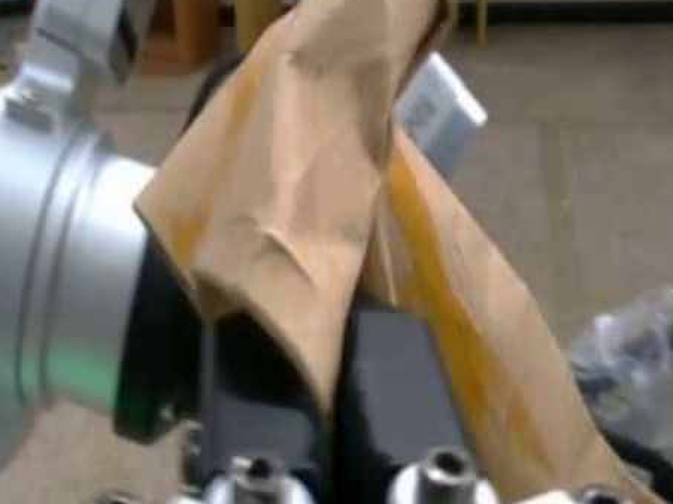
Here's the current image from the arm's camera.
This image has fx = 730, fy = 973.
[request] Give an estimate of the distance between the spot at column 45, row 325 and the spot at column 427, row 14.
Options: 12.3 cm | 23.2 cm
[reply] 12.3 cm
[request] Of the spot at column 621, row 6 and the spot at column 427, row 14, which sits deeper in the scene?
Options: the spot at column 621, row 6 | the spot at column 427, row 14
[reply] the spot at column 621, row 6
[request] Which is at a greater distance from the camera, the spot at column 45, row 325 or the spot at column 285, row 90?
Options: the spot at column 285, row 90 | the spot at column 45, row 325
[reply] the spot at column 45, row 325
